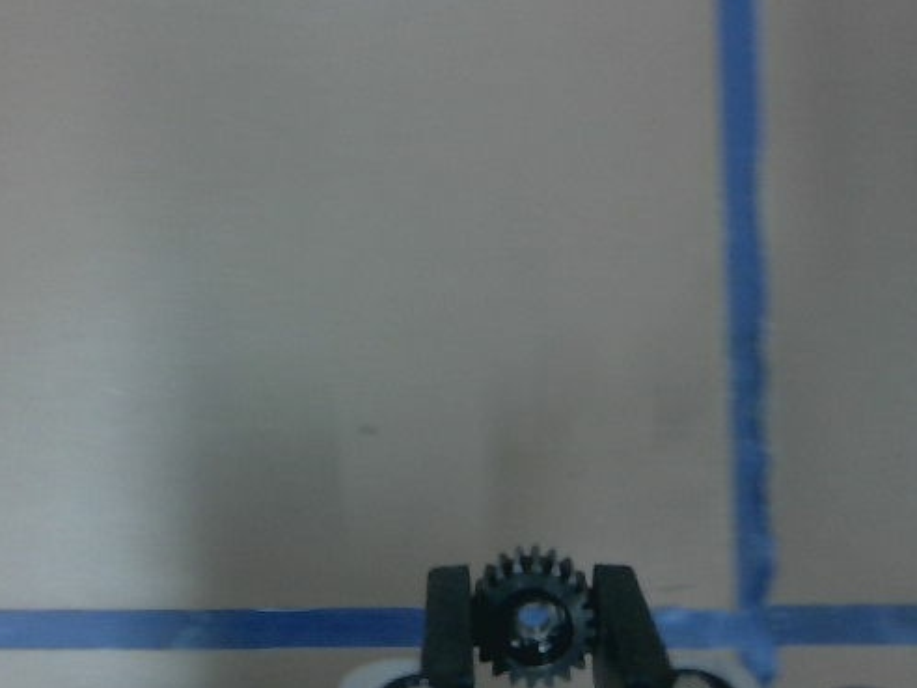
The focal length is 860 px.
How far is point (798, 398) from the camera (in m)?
0.218
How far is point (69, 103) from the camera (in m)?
0.223
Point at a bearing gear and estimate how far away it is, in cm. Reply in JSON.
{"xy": [535, 619], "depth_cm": 14.4}
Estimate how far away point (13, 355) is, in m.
0.227
